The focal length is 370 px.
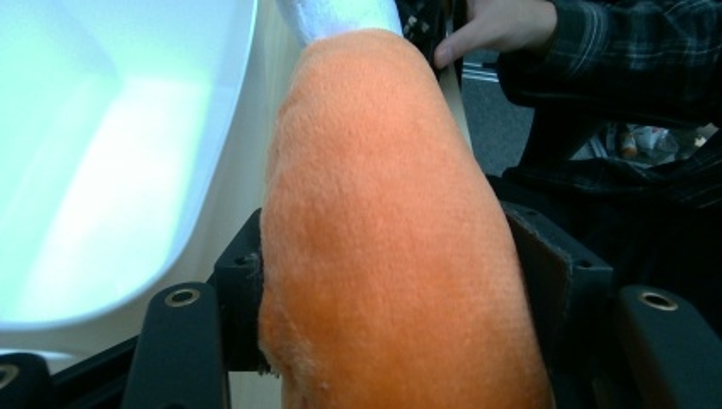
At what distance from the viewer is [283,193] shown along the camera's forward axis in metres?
0.074

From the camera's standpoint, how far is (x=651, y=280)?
338 millimetres

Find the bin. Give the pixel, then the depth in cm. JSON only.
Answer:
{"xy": [109, 145], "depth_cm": 29.3}

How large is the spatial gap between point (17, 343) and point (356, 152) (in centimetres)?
27.2

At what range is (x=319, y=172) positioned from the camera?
7.2 cm

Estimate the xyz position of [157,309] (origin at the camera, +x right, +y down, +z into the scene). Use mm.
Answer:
(-35, 18, 63)

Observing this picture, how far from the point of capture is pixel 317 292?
0.065 m

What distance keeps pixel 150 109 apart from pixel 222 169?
0.087 metres

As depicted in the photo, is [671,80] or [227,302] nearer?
[227,302]

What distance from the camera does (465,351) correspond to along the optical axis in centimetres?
6.0

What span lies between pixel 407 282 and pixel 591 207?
0.428m

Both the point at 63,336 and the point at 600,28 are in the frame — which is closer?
the point at 63,336

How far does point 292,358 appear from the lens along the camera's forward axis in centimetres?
6.5

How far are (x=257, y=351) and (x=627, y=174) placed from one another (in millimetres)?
450

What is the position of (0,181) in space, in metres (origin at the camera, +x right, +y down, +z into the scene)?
(-0.252, -0.016, 0.257)

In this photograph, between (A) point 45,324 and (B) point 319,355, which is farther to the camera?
(A) point 45,324

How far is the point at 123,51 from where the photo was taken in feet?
0.998

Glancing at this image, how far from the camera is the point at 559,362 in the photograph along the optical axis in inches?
2.80
